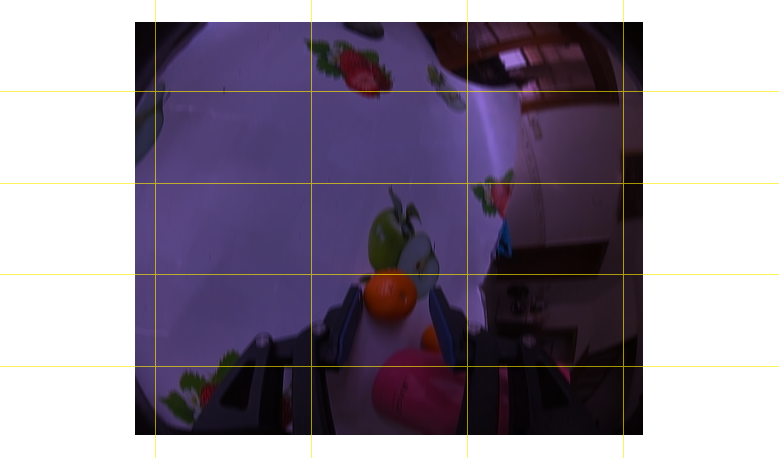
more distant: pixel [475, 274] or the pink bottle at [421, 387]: pixel [475, 274]
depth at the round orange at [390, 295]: 113 mm
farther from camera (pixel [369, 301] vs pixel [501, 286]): pixel [501, 286]
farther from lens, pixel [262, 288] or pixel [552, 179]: pixel [552, 179]
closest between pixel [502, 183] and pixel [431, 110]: pixel [431, 110]
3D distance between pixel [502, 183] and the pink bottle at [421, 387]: 262 mm
